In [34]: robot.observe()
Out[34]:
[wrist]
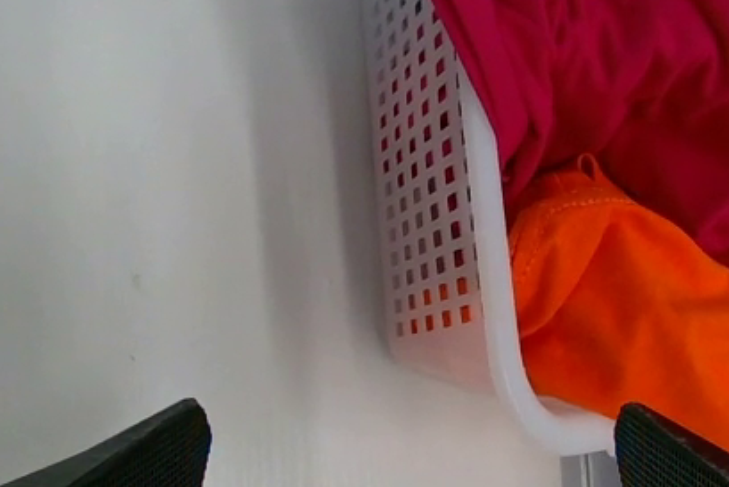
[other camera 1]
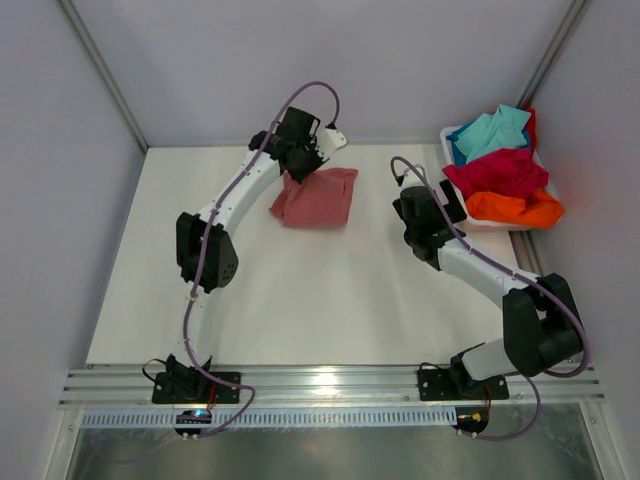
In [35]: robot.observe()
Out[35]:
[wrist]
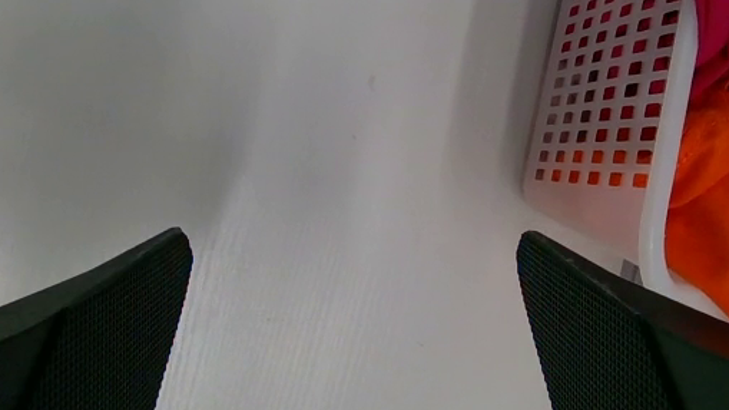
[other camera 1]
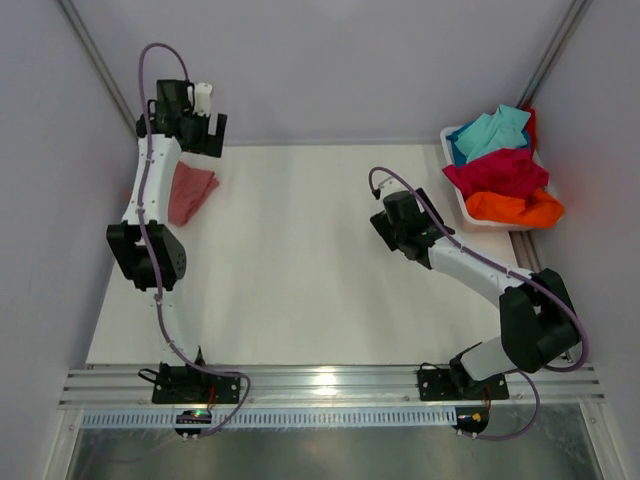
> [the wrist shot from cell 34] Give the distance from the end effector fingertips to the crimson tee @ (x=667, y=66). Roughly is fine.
About 0.18 meters.
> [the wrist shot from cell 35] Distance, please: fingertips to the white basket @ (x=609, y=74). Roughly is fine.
About 0.19 meters.
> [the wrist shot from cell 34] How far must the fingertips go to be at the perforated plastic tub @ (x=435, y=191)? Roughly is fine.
About 0.14 meters.
